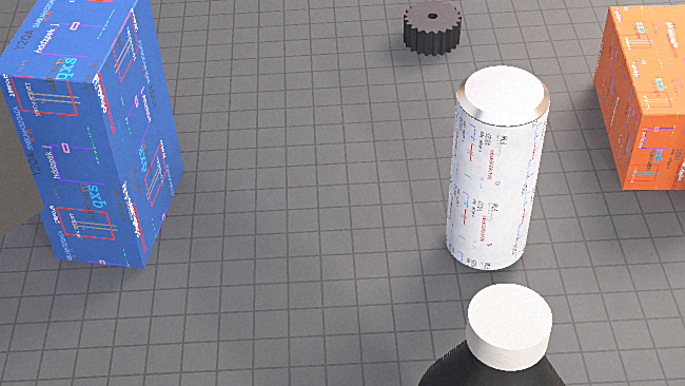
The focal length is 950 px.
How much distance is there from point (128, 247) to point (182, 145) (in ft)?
0.417

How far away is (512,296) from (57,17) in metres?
0.352

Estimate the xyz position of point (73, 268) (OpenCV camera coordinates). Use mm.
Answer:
(-184, 51, 641)

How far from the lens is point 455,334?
0.595m

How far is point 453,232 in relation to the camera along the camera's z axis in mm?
620

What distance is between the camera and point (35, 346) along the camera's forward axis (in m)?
0.596

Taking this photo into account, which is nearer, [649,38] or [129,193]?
[129,193]

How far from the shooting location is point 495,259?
24.35 inches

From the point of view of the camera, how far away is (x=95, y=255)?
637mm

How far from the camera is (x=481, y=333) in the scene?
1.116 ft

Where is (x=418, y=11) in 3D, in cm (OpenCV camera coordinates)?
(6.4, -15.2, 80.1)

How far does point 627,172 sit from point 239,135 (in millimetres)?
286

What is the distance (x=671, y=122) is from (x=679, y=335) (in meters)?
0.141

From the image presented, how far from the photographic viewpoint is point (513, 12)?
836mm

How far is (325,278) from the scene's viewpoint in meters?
0.630

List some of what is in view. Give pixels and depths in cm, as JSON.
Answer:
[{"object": "gear", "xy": [432, 27], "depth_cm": 78.4}, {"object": "box", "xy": [94, 119], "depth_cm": 54.5}]
